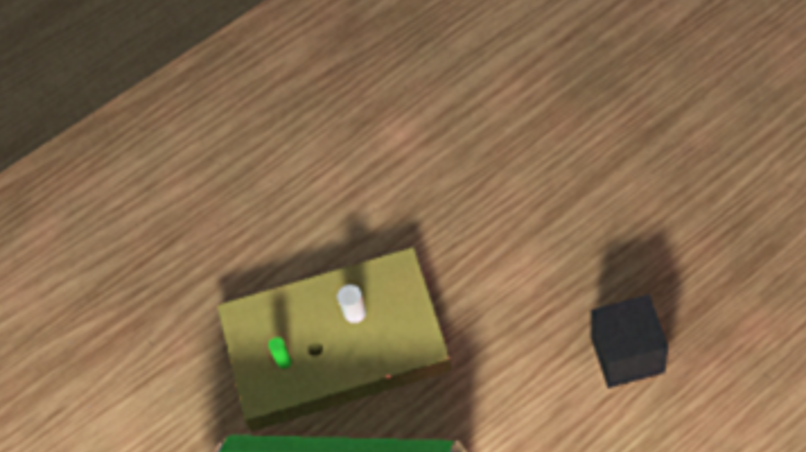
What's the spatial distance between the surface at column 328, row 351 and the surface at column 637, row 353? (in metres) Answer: 0.167
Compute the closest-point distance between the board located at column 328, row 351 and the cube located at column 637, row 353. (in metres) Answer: 0.078
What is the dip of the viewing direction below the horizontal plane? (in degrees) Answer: 57
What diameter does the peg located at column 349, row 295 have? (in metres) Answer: 0.013
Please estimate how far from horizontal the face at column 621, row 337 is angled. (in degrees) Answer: 0
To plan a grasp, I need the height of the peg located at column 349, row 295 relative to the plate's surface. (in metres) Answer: 0.019
